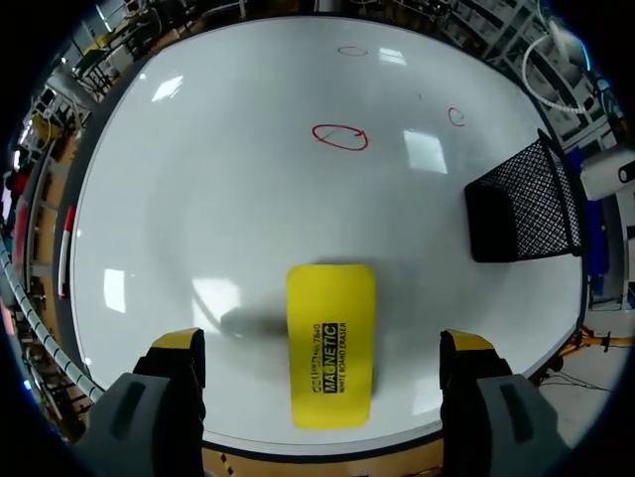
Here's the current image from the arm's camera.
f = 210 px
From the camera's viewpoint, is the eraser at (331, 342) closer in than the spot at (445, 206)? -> yes
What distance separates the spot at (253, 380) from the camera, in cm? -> The camera is separated from the spot at (253, 380) by 12.2 cm.
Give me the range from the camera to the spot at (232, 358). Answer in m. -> The spot at (232, 358) lies at roughly 0.124 m from the camera.
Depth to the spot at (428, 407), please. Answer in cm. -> From where the picture was taken, the spot at (428, 407) is about 12.3 cm away.
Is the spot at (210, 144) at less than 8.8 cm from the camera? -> no
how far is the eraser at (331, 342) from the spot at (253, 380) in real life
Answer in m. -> The eraser at (331, 342) lies at a distance from the spot at (253, 380) of about 0.073 m.
